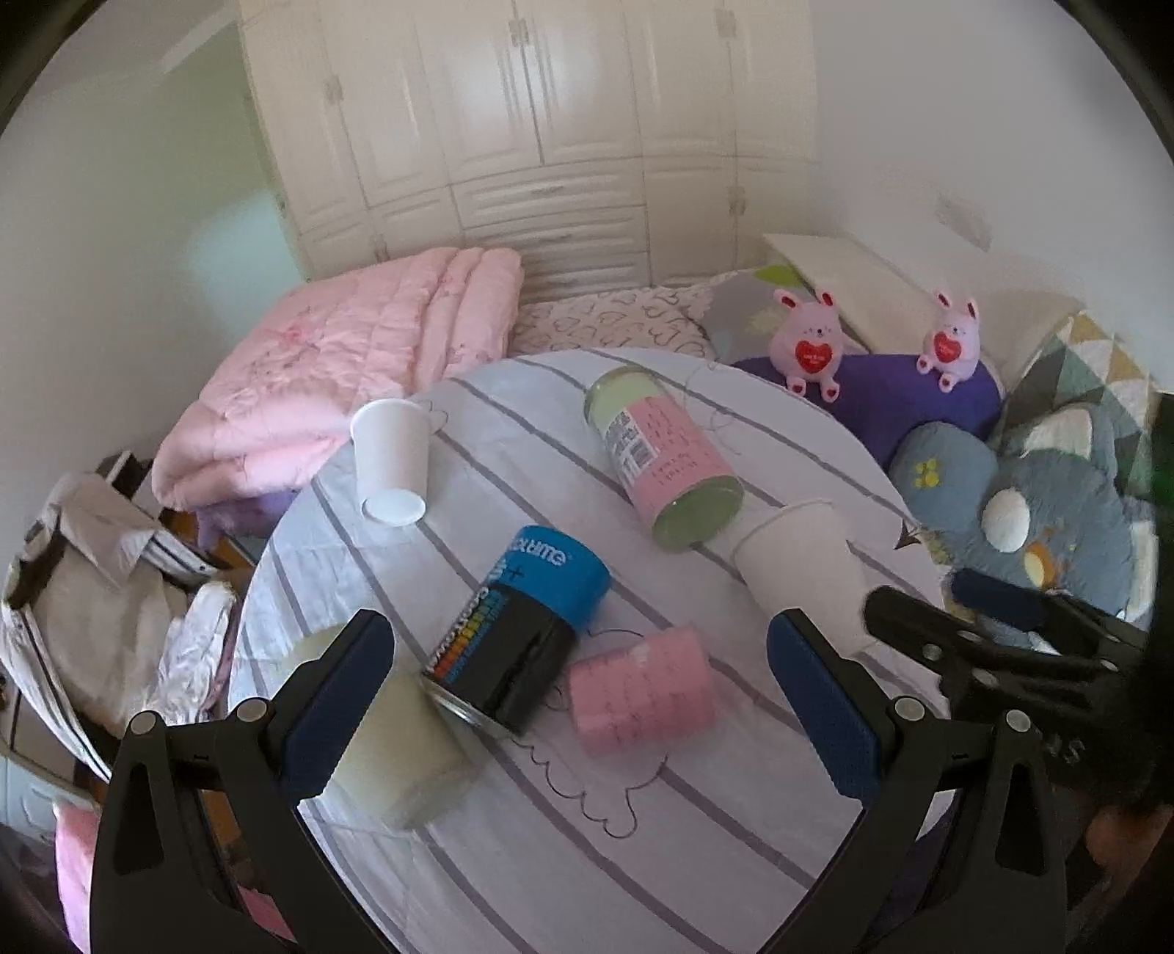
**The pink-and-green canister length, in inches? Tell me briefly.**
About 5.7 inches, I think.

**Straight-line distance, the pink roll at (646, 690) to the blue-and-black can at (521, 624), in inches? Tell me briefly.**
approx 2.7 inches

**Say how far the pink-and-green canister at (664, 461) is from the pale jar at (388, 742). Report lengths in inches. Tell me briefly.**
Estimated: 8.6 inches.

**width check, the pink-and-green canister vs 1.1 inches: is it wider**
yes

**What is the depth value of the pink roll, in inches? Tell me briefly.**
Around 7.3 inches.

